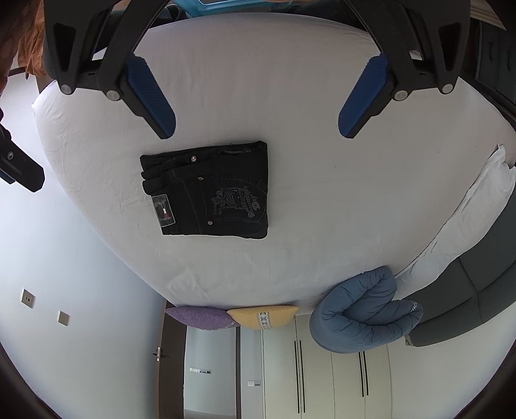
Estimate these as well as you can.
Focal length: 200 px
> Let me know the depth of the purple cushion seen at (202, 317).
around 44.3 in
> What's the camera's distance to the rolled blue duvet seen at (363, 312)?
around 34.9 in
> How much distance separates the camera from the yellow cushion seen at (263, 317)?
around 46.2 in
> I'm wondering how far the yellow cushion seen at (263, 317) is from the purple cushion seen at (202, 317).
around 16.5 in
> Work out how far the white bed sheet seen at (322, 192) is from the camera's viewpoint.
around 20.3 in
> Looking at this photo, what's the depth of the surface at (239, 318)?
around 46.6 in
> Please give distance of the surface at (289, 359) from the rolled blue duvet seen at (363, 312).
around 69.9 in
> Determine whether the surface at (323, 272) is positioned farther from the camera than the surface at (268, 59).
yep
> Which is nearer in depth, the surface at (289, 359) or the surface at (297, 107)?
the surface at (297, 107)
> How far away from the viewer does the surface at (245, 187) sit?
around 18.6 in
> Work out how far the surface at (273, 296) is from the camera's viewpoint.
around 42.3 in
